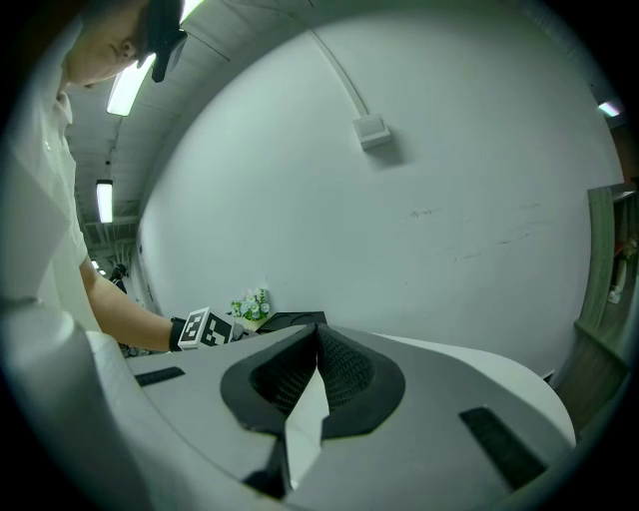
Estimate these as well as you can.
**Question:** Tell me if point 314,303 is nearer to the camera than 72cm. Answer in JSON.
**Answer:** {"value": true}

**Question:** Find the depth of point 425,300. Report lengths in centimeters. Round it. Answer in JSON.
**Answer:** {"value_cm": 39}

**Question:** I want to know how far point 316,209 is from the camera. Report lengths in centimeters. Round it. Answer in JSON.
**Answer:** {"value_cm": 48}

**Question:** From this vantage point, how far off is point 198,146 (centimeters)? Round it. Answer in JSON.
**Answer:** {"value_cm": 69}

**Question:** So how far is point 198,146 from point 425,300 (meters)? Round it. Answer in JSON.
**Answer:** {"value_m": 1.40}

